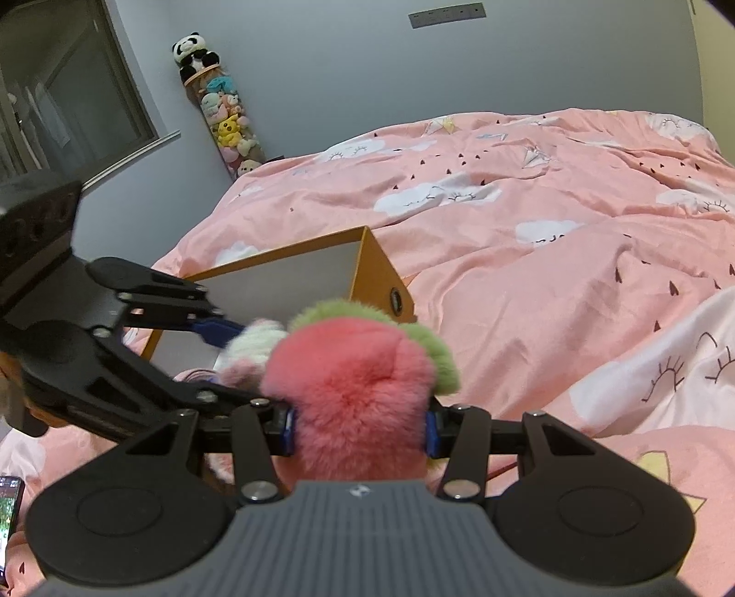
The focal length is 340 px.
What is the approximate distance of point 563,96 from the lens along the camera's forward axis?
57.34 inches

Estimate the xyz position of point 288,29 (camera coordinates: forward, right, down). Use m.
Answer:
(1.550, -0.445, -1.704)

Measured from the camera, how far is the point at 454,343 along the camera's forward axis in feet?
0.962

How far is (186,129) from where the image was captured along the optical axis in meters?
1.768

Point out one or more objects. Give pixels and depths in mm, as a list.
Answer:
- pink-and-green fluffy ball (353,391): 106 mm

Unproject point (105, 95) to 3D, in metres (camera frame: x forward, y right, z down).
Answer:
(1.282, -1.480, -1.239)

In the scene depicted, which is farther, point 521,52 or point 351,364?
point 521,52

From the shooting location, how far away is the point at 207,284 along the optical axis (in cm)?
41.5

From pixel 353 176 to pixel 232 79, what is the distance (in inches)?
73.45

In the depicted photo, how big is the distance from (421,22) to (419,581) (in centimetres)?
216.3

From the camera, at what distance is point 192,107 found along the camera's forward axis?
5.879 ft

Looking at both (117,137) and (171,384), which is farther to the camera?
(117,137)

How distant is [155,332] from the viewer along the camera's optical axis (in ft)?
1.255

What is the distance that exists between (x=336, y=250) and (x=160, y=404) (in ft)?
0.747

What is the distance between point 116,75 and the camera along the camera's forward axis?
1.299 metres

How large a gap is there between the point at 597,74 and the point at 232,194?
206.9 centimetres

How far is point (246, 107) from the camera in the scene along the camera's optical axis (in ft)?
6.356

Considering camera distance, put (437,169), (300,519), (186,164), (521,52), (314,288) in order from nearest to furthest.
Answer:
1. (300,519)
2. (314,288)
3. (437,169)
4. (521,52)
5. (186,164)
